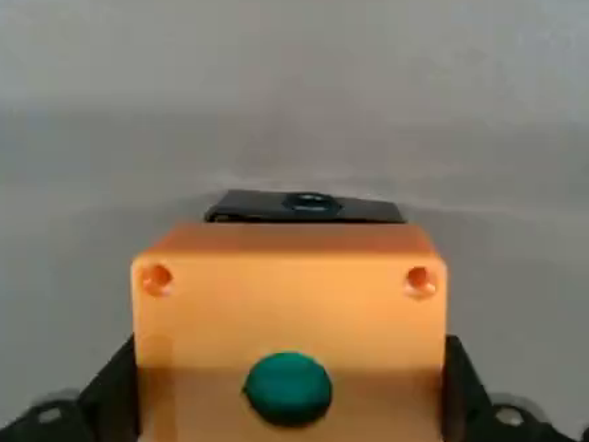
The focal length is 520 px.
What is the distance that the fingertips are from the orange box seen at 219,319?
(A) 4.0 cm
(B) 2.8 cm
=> (A) 4.0 cm
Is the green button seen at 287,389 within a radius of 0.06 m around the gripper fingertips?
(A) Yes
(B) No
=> (A) Yes
